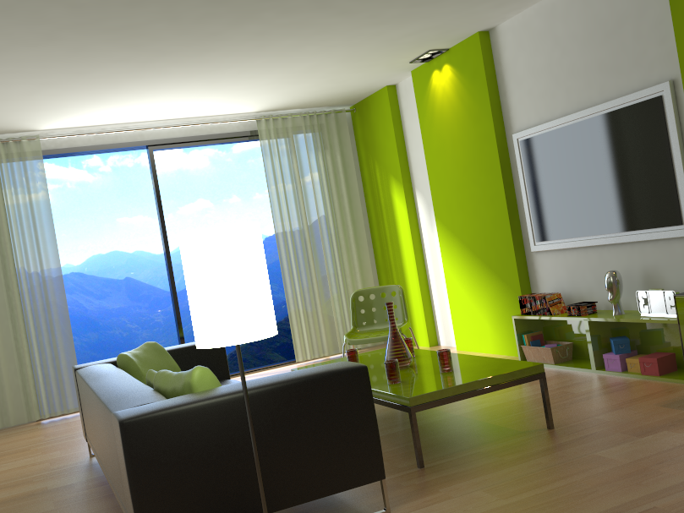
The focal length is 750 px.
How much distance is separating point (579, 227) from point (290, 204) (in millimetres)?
3304

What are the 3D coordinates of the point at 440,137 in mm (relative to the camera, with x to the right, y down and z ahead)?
(874, -1064, 6723)

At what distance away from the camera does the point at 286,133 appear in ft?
25.7

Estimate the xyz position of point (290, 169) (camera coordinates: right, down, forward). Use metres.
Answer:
(-0.54, -0.91, 7.81)

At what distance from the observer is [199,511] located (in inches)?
109

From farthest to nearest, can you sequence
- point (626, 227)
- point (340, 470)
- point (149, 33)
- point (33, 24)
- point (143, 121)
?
point (143, 121) → point (626, 227) → point (149, 33) → point (33, 24) → point (340, 470)

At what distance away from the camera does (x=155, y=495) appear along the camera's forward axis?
269 cm

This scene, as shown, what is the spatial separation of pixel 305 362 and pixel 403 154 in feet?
7.79

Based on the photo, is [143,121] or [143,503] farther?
[143,121]

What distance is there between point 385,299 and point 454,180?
4.30 ft

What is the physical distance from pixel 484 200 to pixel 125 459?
4.26 metres

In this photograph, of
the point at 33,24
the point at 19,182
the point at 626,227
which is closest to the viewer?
the point at 33,24

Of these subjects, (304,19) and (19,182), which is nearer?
(304,19)

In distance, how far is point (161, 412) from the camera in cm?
273

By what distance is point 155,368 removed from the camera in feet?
15.6

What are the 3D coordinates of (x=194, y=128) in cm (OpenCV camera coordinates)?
(-150, -130, 756)

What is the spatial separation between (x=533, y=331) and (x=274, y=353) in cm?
844

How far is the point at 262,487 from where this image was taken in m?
2.60

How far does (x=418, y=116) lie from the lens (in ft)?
22.9

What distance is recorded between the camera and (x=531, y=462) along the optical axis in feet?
11.3

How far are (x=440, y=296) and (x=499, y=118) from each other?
2000 mm

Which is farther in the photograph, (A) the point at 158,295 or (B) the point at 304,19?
(A) the point at 158,295

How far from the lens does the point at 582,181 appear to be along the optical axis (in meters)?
5.30
